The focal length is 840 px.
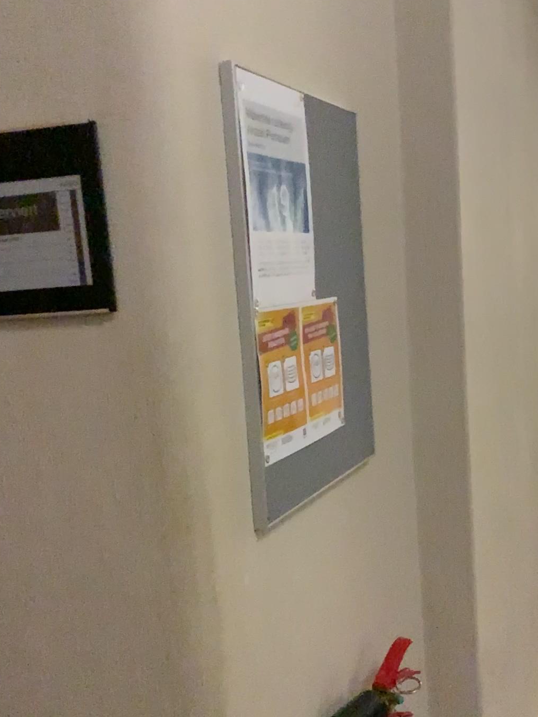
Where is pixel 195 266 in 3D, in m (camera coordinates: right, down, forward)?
(-0.09, -0.11, 0.99)

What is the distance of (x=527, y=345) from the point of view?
233cm

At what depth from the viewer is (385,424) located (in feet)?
5.33

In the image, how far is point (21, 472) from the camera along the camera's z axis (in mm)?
1015

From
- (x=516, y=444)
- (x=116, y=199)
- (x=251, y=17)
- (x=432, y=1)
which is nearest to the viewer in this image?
(x=116, y=199)

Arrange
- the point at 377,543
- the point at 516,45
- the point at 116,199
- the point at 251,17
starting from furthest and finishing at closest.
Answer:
1. the point at 516,45
2. the point at 377,543
3. the point at 251,17
4. the point at 116,199

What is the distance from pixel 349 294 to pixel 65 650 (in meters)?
0.72

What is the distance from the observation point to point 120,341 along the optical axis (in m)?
0.97

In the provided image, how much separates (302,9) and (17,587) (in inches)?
36.8

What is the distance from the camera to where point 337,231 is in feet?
4.49

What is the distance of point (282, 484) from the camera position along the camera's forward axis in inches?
45.8

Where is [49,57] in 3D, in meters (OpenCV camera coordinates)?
(-0.24, -0.34, 0.94)

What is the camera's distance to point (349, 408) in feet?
4.55

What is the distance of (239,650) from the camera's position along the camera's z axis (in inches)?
42.1

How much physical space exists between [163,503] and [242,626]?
223mm

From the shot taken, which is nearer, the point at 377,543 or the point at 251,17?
the point at 251,17

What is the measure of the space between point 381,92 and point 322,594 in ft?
3.11

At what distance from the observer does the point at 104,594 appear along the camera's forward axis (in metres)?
1.01

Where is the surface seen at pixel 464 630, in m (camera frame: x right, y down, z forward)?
(0.42, 0.59, 1.81)

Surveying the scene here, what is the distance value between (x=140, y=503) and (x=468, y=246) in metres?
1.12

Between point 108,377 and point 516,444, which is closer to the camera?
point 108,377

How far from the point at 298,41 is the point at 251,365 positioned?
53cm

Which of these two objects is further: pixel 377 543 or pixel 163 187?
pixel 377 543
